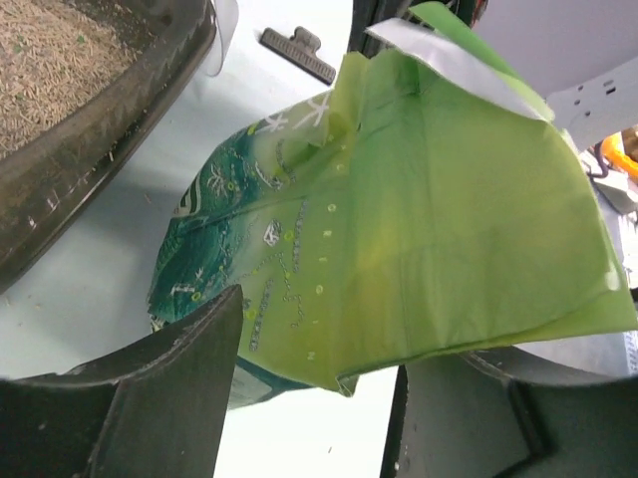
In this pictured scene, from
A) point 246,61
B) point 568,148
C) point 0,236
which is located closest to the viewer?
point 568,148

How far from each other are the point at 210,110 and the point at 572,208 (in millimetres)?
380

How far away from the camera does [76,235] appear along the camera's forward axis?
0.984 ft

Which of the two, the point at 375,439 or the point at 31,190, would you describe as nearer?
the point at 31,190

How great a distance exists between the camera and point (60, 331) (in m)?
0.276

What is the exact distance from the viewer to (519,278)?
84 mm

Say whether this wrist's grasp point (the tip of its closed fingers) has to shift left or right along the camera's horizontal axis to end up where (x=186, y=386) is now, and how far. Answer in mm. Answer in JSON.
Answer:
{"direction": "left", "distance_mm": 30}

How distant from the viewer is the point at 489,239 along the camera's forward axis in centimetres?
9.2

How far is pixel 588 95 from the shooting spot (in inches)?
15.84

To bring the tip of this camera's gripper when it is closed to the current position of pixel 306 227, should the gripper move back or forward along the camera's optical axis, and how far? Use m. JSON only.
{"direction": "forward", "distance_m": 0.036}

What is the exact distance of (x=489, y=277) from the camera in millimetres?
88

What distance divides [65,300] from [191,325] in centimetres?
23.6

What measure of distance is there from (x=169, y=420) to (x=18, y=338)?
254mm

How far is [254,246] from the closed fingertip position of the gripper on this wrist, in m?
0.066

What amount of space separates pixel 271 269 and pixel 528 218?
0.125 meters

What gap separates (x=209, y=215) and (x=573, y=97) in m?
0.405

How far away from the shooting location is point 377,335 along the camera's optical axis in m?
0.104

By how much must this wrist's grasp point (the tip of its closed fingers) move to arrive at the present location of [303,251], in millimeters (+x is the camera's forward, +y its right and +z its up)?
(31, -7, 13)

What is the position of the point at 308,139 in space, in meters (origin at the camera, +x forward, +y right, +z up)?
(0.210, -0.008, 0.055)

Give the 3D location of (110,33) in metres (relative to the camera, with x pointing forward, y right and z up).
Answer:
(0.360, -0.198, 0.195)

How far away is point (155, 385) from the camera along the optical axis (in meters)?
0.074

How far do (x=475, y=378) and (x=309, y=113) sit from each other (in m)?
0.181

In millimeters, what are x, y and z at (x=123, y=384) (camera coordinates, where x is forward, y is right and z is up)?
(64, -33, -24)

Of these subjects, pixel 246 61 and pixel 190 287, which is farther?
pixel 246 61

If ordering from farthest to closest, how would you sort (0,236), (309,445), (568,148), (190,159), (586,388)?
(190,159), (309,445), (0,236), (568,148), (586,388)

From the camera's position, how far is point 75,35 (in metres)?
0.337

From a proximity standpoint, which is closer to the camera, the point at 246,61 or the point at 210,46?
the point at 210,46
